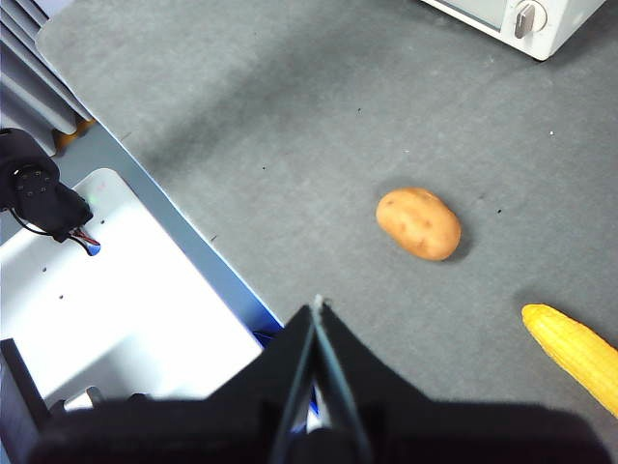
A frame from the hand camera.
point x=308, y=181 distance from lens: 53.1 centimeters
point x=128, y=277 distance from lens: 52.4 centimeters
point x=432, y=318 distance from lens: 44.1 centimeters
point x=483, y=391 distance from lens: 40.8 centimeters
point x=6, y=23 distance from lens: 128.6 centimeters
